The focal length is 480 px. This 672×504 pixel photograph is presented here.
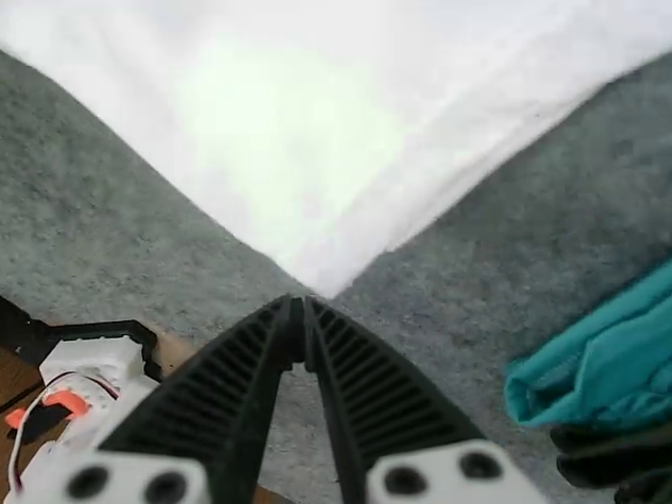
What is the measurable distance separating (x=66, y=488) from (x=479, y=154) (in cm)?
12.4

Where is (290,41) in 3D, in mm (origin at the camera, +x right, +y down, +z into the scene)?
(-12, -57, 129)

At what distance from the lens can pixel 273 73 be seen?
0.446 ft

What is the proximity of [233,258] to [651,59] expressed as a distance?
0.144 metres

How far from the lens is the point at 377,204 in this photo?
0.517ft

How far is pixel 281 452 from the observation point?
0.280 meters

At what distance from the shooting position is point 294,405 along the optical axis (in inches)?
9.68

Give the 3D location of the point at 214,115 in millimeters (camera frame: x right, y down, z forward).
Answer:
(-37, -42, 148)

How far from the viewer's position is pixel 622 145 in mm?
131

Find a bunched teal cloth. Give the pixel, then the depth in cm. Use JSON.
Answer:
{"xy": [591, 369], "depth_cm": 17.1}

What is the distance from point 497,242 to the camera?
0.520 ft

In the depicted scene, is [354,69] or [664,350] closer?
[354,69]

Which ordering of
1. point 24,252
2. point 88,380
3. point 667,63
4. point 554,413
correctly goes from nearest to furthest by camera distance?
1. point 667,63
2. point 554,413
3. point 24,252
4. point 88,380

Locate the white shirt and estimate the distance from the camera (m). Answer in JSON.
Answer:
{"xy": [313, 124], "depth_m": 0.143}

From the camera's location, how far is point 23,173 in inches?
7.13

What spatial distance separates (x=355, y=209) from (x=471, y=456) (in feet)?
0.313

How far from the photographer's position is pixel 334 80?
0.134m

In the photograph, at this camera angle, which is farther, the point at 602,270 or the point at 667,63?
the point at 602,270

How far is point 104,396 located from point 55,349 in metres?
0.035

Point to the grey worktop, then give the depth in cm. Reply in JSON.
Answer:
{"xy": [91, 211], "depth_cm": 18.6}
